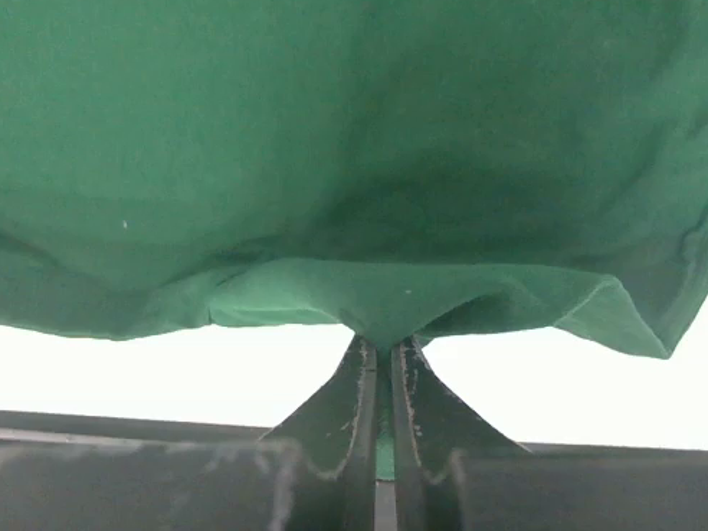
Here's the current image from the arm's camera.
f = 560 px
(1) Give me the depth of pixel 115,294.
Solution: 246 millimeters
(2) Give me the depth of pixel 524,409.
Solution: 322 millimeters
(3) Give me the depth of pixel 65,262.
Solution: 245 millimeters
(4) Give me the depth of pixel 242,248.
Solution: 237 millimeters
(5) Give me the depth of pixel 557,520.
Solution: 29 millimeters
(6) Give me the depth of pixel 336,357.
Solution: 338 millimeters
